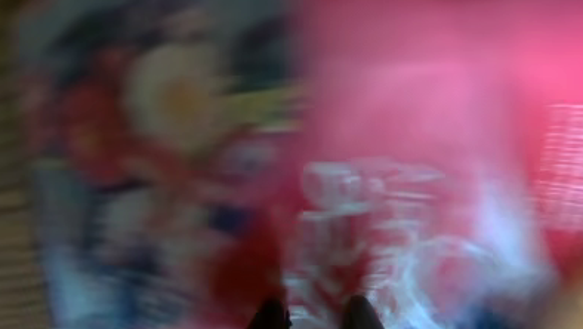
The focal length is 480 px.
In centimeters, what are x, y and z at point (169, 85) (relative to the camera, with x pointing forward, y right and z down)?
(11.0, -2.8, -1.8)

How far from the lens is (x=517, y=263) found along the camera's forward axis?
0.139m

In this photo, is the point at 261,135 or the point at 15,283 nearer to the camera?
the point at 261,135

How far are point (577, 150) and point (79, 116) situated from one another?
128 mm

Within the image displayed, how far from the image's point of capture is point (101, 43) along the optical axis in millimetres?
109

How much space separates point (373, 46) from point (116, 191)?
0.072 meters

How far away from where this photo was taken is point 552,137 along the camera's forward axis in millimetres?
124

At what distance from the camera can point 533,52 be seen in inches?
4.57

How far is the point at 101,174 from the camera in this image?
0.392ft

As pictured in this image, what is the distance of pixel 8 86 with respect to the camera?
0.118 m

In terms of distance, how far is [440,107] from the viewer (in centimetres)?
11.6

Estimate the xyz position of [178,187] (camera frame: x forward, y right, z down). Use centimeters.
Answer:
(11.8, -2.7, 0.6)

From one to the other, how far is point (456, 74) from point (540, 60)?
0.89 inches

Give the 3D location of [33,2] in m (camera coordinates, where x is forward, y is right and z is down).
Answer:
(0.109, -0.058, -0.037)

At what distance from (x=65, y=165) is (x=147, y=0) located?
0.046 m

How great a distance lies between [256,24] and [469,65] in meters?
0.052

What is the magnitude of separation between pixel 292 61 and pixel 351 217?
0.041m

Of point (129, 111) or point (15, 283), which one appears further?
point (15, 283)

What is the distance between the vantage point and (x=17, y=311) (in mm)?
155

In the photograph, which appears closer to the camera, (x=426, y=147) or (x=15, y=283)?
(x=426, y=147)

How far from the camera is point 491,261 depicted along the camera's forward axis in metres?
0.137
